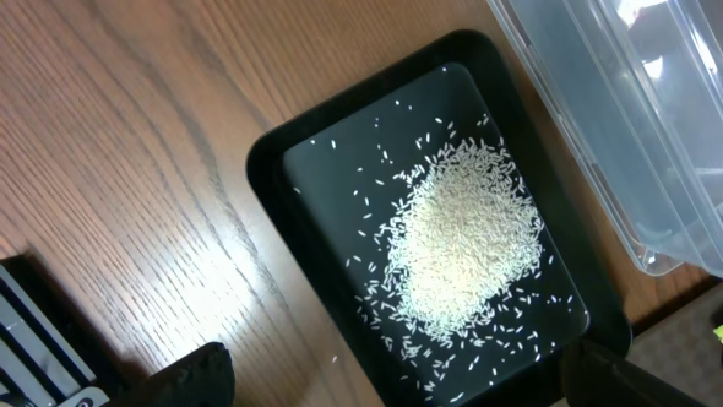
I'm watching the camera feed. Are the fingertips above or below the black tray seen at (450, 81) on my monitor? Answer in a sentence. In the photo, the fingertips are below the black tray seen at (450, 81).
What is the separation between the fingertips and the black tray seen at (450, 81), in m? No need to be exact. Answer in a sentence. The black tray seen at (450, 81) is located 0.25 m from the end effector's fingertips.
